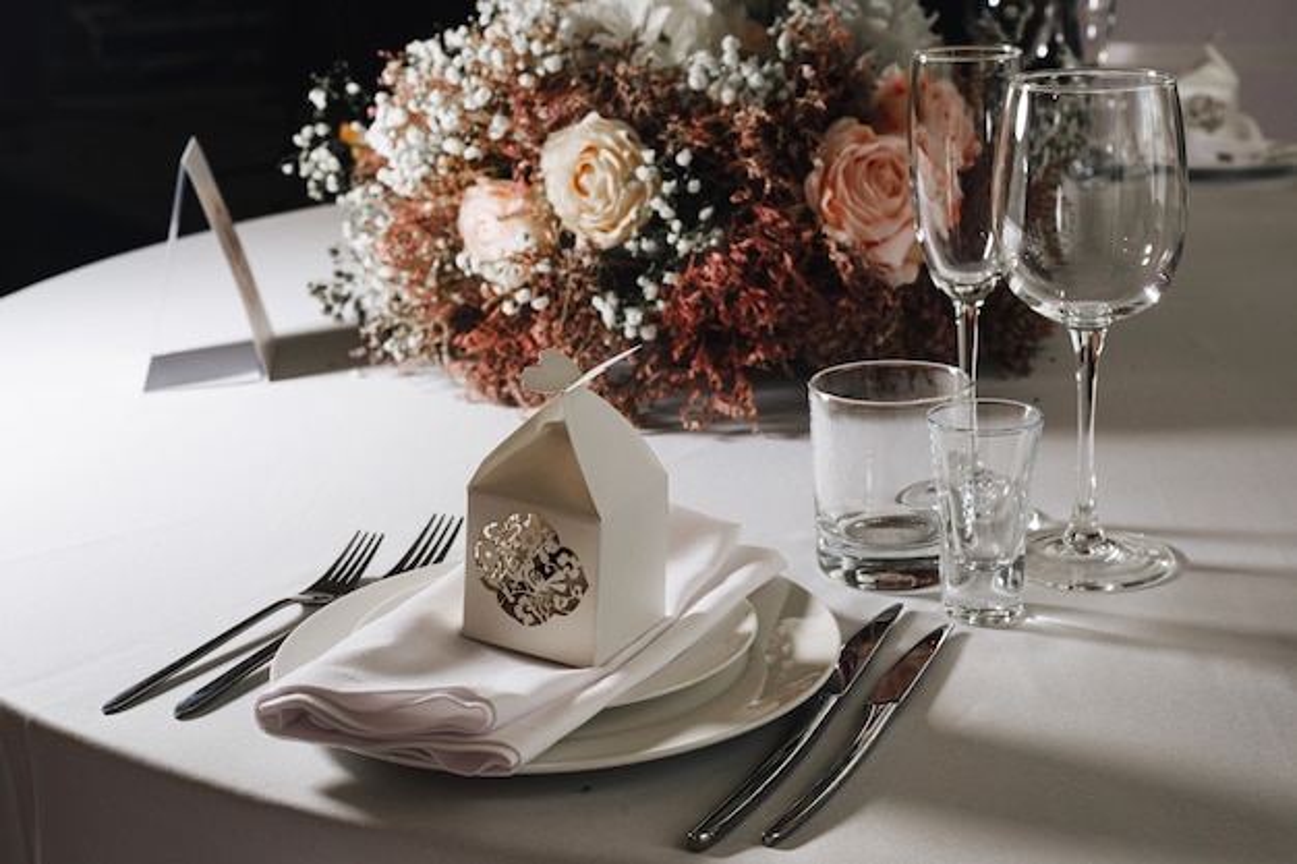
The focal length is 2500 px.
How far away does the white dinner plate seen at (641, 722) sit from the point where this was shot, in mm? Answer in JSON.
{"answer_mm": 1008}

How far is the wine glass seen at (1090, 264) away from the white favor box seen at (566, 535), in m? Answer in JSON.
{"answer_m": 0.282}

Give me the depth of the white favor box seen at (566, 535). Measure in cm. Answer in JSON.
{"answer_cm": 103.6}

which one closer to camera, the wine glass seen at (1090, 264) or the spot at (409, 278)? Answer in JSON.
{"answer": "wine glass seen at (1090, 264)"}

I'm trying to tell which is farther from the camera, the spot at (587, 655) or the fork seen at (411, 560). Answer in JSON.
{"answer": "fork seen at (411, 560)"}

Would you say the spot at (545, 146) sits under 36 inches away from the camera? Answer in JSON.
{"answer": false}

